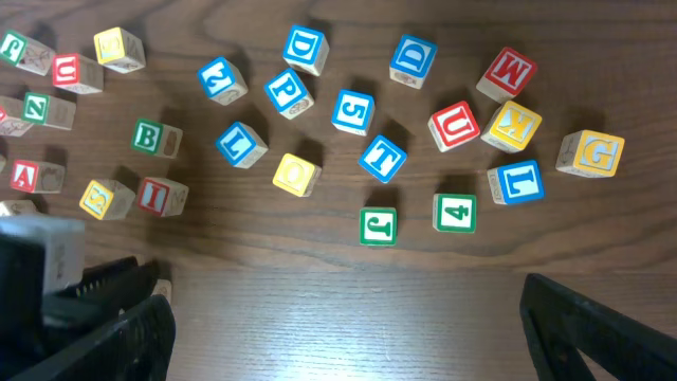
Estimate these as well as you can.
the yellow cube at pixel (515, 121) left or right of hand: right
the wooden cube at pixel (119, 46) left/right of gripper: left
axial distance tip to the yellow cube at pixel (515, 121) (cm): 19.7
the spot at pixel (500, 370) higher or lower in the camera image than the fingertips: lower
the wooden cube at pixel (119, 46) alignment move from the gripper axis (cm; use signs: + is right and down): (-20.9, -6.1)
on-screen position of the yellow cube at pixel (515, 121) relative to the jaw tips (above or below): above
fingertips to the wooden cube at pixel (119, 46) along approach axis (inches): 11.0
